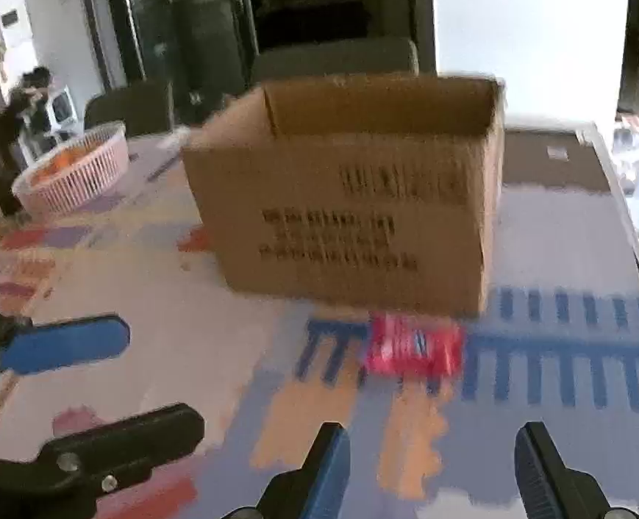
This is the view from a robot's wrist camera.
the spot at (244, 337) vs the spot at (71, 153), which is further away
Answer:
The spot at (71, 153).
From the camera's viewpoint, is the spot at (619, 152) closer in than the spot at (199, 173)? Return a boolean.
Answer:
False
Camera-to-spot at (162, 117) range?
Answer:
About 98.3 cm.
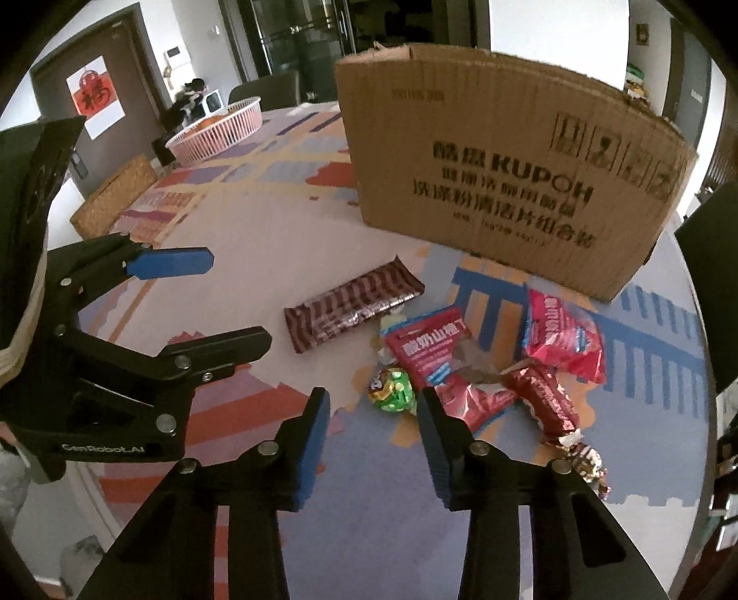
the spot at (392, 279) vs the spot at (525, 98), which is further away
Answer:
The spot at (392, 279).
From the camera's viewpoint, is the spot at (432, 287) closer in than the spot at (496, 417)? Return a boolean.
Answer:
False
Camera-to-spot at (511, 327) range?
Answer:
About 18.0 cm.
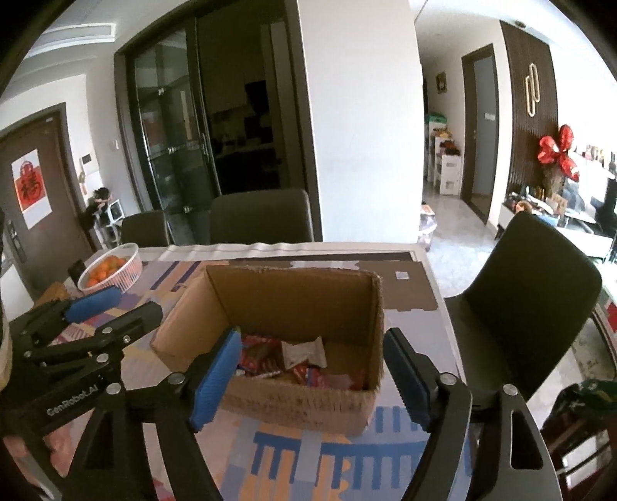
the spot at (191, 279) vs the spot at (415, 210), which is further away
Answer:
The spot at (415, 210).
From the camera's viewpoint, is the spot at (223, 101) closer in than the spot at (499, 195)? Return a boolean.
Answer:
True
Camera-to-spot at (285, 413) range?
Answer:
About 20.9 cm.
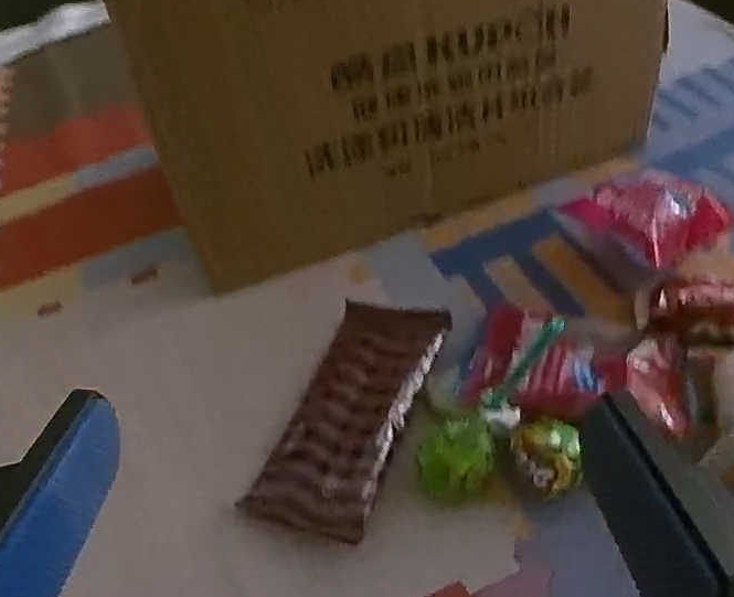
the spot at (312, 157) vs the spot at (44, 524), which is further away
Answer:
The spot at (312, 157).
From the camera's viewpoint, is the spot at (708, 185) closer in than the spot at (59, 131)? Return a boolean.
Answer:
True
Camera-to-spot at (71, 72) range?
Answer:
About 47.9 cm.
